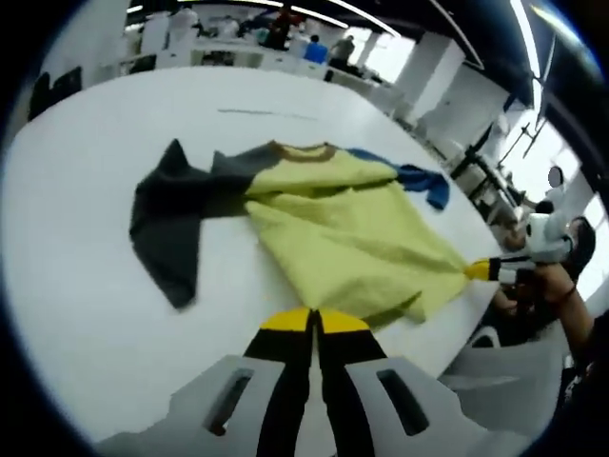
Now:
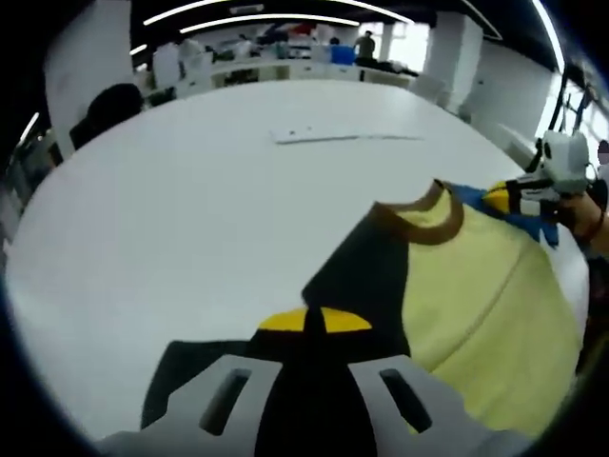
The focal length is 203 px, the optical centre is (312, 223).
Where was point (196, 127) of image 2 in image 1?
[173, 93]
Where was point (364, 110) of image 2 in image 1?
[295, 99]
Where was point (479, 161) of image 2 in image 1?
[379, 144]
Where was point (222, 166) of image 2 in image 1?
[185, 117]
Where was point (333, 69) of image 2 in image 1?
[303, 64]
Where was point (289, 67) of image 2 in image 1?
[263, 55]
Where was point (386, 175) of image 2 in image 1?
[280, 133]
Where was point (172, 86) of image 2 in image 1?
[155, 54]
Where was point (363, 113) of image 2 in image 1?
[292, 101]
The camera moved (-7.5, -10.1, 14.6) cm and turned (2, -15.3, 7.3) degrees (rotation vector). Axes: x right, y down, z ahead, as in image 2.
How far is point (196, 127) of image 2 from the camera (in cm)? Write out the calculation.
Same point in image 1: (173, 93)
Lens distortion: too large to triangulate
Depth ~ 33.0 cm
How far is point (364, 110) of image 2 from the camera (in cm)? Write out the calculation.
Same point in image 1: (295, 99)
Lens distortion: too large to triangulate
Depth ~ 41.0 cm
